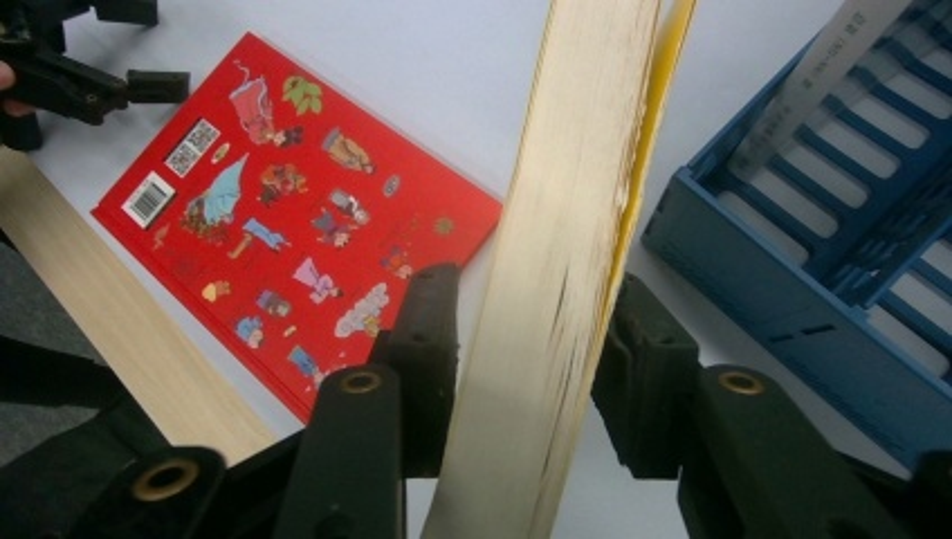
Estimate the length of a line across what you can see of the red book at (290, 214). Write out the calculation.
True size ≈ 17.4 cm
Opposite edges: (193, 314), (380, 123)
Size in pixels = √((380 − 193)² + (314 − 123)²) = 267 px
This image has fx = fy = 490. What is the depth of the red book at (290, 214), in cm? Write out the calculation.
Distance = focal length × true size / size in pixels = 490 × 17.4 / 267 = 31.9 cm
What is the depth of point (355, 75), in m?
0.346
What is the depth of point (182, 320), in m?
0.326
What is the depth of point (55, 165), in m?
0.374
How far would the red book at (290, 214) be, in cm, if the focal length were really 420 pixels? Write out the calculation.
Distance = focal length × true size / size in pixels = 420 × 17.4 / 267 = 27.4 cm
